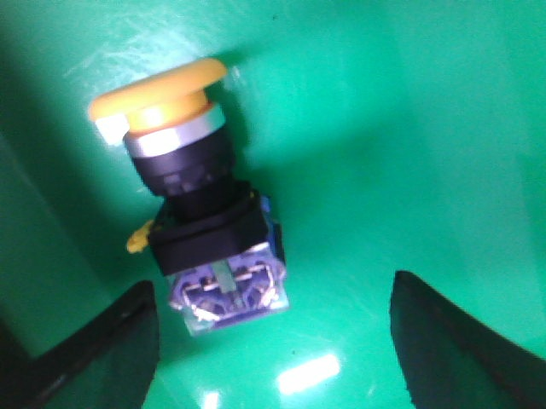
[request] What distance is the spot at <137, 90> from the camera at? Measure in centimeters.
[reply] The spot at <137, 90> sits about 10.7 cm away.
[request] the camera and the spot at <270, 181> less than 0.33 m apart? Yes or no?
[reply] yes
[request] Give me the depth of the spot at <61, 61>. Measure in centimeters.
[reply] Roughly 13.1 cm from the viewpoint.
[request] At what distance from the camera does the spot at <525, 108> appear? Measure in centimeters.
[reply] Approximately 14.3 cm.
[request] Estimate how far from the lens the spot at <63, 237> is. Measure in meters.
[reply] It's roughly 0.143 m from the lens.
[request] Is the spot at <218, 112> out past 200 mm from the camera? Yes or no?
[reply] no
